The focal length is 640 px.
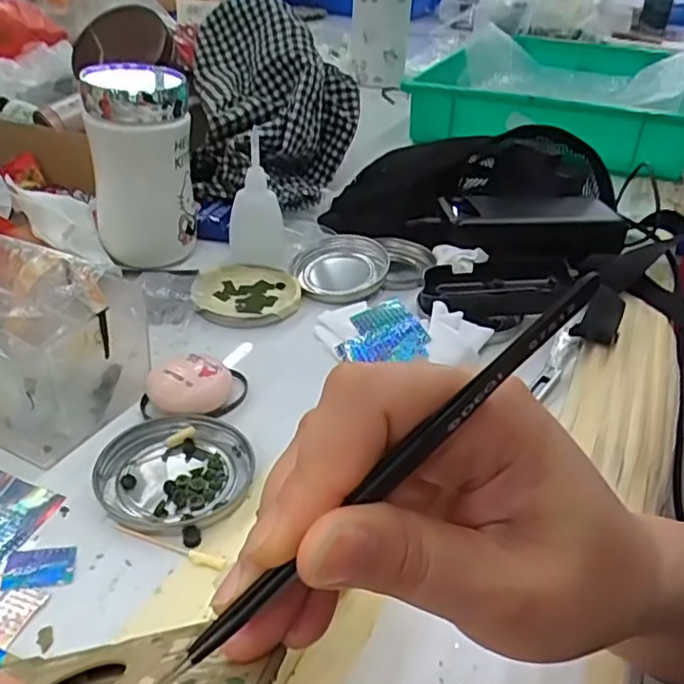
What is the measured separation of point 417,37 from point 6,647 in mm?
1928

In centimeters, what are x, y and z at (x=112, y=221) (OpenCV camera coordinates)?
(-18.1, -9.5, 50.9)

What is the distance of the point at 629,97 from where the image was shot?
108.7 cm

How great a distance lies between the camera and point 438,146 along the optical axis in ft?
2.135

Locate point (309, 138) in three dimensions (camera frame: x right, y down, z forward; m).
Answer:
(-0.032, -0.198, 0.630)

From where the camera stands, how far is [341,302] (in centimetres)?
48.9

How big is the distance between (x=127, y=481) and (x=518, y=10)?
1690 millimetres

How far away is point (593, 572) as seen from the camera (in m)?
0.157

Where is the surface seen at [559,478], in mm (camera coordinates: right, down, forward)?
(53, 33, 157)

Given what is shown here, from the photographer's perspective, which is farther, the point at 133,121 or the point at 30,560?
the point at 133,121

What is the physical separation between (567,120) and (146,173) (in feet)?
1.584

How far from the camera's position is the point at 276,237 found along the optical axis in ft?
1.763

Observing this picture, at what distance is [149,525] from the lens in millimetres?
307

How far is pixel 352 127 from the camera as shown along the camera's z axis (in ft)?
2.146

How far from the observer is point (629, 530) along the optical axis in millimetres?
177

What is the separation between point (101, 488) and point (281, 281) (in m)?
0.232

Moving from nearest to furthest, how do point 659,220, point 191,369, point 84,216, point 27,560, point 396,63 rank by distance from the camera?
point 27,560 → point 191,369 → point 84,216 → point 659,220 → point 396,63

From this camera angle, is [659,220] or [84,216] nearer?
[84,216]

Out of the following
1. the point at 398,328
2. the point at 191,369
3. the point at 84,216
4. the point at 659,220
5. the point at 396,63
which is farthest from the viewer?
the point at 396,63

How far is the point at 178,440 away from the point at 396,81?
920 millimetres

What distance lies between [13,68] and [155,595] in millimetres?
635

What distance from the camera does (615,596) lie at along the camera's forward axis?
0.163 meters

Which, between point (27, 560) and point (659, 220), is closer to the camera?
point (27, 560)
